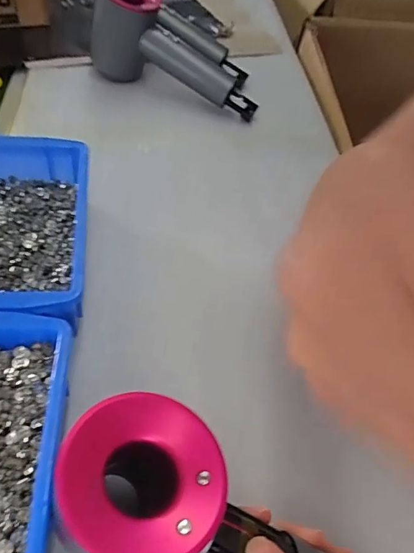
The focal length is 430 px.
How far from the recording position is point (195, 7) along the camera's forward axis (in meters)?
0.859

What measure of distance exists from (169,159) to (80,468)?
428mm

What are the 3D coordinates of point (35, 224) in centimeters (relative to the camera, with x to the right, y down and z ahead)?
(-15.7, -4.4, 39.1)

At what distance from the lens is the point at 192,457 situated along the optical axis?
0.195m

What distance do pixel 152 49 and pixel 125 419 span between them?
54.0cm

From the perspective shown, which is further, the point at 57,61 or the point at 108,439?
the point at 57,61

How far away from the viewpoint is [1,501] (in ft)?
0.723

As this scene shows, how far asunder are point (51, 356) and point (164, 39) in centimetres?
47.1

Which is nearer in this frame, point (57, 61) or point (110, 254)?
point (110, 254)

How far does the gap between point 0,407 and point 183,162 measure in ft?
1.224

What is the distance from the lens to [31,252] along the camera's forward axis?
373 mm

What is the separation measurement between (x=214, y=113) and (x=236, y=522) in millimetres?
542

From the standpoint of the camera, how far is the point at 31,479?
8.82 inches

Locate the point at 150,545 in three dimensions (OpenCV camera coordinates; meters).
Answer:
(-0.023, 0.114, 0.165)

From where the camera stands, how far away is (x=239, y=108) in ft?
2.025

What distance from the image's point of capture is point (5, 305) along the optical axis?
283 mm

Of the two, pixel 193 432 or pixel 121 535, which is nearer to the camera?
pixel 121 535

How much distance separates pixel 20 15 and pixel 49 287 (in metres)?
0.553

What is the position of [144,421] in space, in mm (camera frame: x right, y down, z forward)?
(-31, 71, 198)

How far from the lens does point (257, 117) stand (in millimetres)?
623

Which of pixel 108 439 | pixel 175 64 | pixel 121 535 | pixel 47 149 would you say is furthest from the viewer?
pixel 175 64

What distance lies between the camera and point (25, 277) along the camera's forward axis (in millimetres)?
355

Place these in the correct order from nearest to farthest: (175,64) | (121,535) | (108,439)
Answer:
(121,535), (108,439), (175,64)
